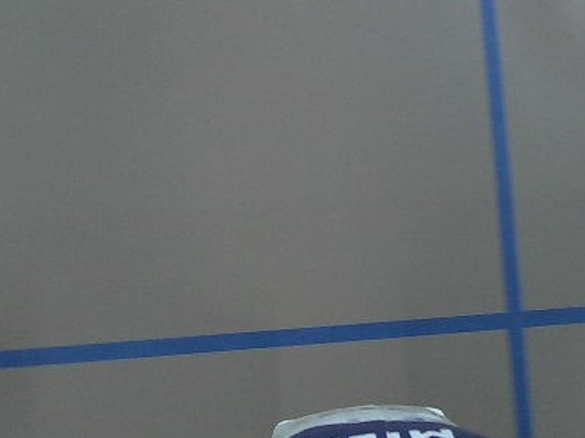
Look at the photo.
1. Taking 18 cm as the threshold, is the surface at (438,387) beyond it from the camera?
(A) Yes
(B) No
(A)
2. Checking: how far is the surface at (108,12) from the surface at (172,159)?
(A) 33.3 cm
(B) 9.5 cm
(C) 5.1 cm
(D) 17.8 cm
(B)
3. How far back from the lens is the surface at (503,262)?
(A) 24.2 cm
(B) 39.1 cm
(B)
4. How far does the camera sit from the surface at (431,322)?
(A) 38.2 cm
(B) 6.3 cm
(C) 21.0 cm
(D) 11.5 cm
(A)
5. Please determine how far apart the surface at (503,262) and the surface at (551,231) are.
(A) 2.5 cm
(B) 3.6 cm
(B)
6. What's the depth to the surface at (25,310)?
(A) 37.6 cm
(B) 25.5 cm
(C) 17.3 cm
(A)
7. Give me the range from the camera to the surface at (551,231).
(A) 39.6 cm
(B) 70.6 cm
(A)
